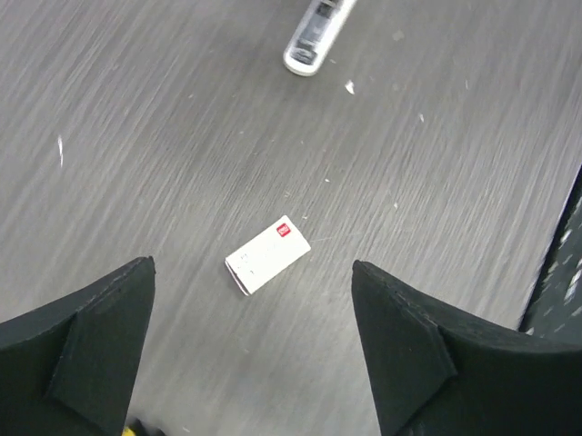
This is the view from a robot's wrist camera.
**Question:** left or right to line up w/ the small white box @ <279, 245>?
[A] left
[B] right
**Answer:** B

